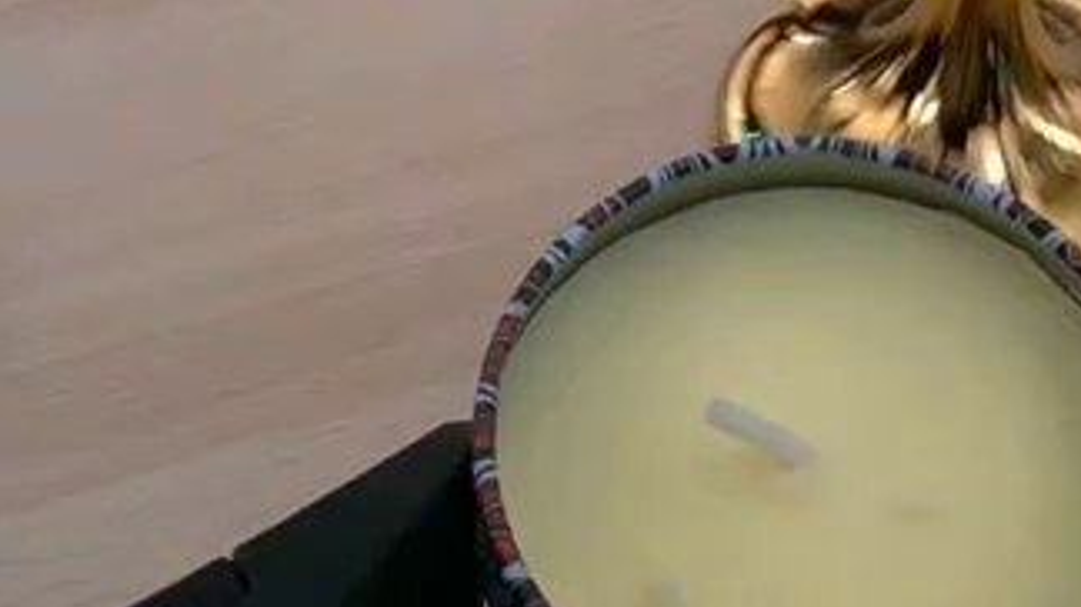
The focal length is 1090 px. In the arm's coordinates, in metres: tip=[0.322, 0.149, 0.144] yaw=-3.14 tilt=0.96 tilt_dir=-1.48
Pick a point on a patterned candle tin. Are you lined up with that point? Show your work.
Patterned candle tin: pixel (822, 475)
Spot straight below the gripper: (795, 463)
Gap right in the image ≈ 0.002 m
Gap up in the image ≈ -0.007 m
Image right, in the arm's axes = (cos(yaw), sin(yaw)) = (cos(-3.14), sin(-3.14)) = (-1.000, -0.002)
Image up, in the arm's axes = (-sin(yaw), cos(yaw)) = (0.002, -1.000)
Move = gap right × image right + gap up × image up = 0.002 × (-1.000, -0.002) + (-0.007) × (0.002, -1.000) = (-0.002, 0.007) m
Goal = tip + move = (0.322, 0.149) + (-0.002, 0.007) = (0.320, 0.156) m
Length of the move = √((-0.002)² + 0.007²) = 0.007 m
Lined up (within 0.02 m)? 0.007 < 0.02, so yes
